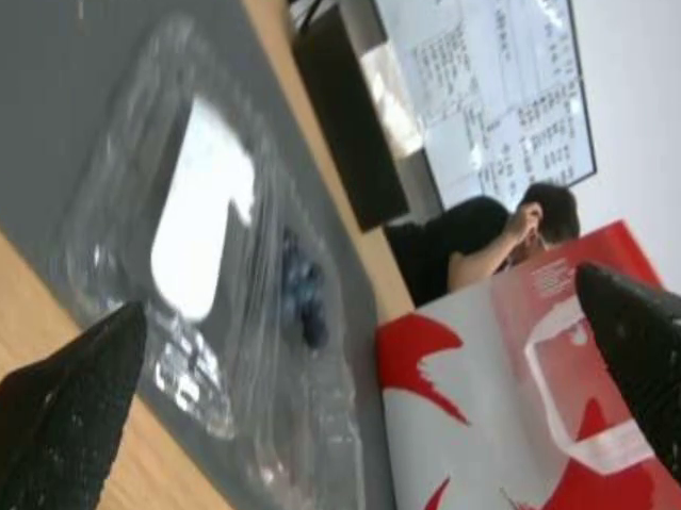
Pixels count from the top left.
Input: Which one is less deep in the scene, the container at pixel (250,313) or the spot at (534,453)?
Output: the container at pixel (250,313)
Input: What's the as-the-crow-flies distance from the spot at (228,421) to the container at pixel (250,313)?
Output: roughly 0.072 meters
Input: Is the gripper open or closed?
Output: The gripper is open.
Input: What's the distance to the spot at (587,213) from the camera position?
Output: roughly 3.114 meters
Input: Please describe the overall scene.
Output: A clear plastic package bearing a white label, with some dark bluish items inside, lies on a dark grey surface with light wood on either side. To the right is a red and white bag or box. In the background, a person with dark hair leans forward near a whiteboard covered in handwriting.
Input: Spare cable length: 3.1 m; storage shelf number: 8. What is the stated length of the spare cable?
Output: 3.1 m
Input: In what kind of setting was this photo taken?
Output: An indoor office or laboratory workspace.
